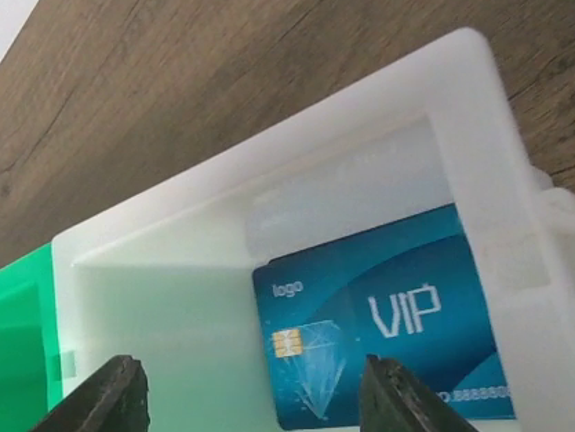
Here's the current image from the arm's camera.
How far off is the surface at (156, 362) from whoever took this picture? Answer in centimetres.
Roughly 15.0cm.
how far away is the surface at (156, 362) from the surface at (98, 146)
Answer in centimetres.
Roughly 16.3cm.
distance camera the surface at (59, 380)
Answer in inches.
Roughly 5.5in.
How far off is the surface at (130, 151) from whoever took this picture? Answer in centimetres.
Roughly 26.0cm.
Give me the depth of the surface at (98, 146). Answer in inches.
Roughly 11.0in.
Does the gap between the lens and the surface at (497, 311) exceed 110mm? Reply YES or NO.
NO.
